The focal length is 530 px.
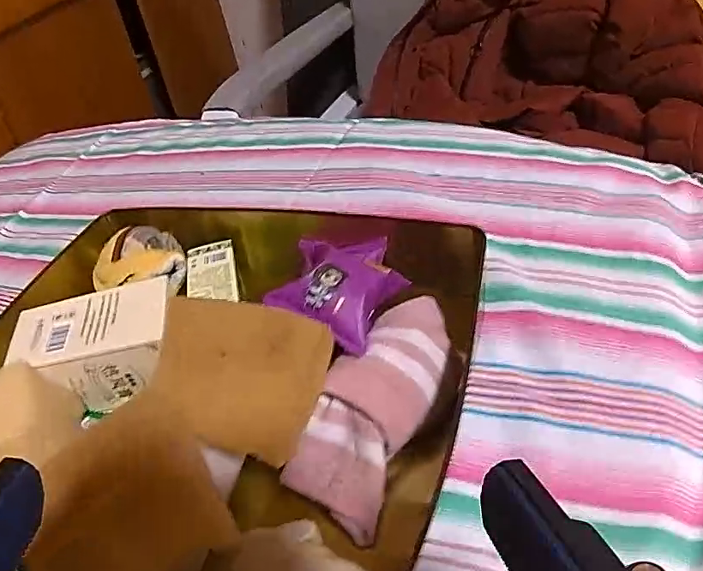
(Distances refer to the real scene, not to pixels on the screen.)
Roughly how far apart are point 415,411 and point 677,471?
13.9 centimetres

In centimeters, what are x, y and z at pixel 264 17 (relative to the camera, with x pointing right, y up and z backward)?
(-21.4, 74.3, -131.2)

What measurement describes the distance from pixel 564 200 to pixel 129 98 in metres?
1.023

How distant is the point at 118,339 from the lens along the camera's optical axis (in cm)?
24.2

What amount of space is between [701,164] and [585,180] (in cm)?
25.9

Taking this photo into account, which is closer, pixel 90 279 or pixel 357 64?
pixel 90 279

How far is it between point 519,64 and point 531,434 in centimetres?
73.8

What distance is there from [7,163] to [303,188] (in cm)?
50.4

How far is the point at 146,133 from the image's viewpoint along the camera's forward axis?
0.584 meters

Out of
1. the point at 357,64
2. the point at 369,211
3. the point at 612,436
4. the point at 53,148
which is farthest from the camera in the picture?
the point at 357,64

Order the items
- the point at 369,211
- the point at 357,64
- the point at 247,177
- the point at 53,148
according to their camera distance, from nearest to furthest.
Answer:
the point at 369,211 < the point at 247,177 < the point at 53,148 < the point at 357,64

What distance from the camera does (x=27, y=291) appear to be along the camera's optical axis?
0.300m

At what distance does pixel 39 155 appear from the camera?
61.8 cm

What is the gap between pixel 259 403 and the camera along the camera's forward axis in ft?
0.673

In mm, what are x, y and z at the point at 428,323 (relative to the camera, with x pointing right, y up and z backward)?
(36, -18, -248)

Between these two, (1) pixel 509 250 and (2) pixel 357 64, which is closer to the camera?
(1) pixel 509 250

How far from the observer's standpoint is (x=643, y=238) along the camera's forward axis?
1.070 feet

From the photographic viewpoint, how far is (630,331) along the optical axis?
27.2 centimetres

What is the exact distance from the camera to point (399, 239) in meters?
0.298

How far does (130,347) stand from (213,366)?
54 mm

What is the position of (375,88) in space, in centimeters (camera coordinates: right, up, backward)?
(4.8, 32.3, -83.1)

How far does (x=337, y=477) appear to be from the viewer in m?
0.208
